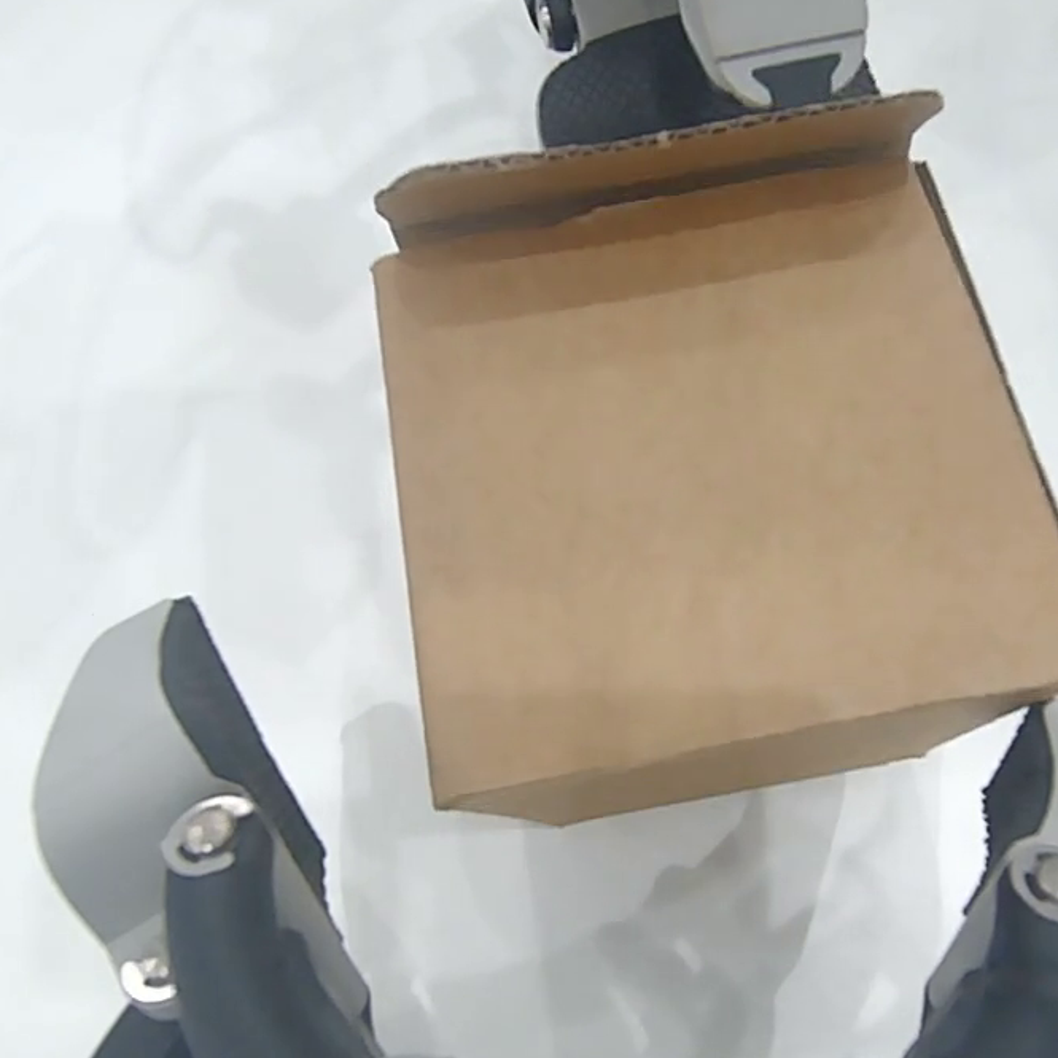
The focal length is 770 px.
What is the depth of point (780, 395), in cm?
10.0
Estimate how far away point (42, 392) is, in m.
0.201
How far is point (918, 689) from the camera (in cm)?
8.6
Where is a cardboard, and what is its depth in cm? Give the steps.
Location: (724, 501)
Opposite edges: (400, 510), (1017, 413)
Size in pixels = sqrt((1017 - 400)**2 + (510 - 413)**2) = 625 px
True size ~ 8.2 cm
Depth = focal length * true size / size in pixels = 770 * 8.2 / 625 = 10.1 cm
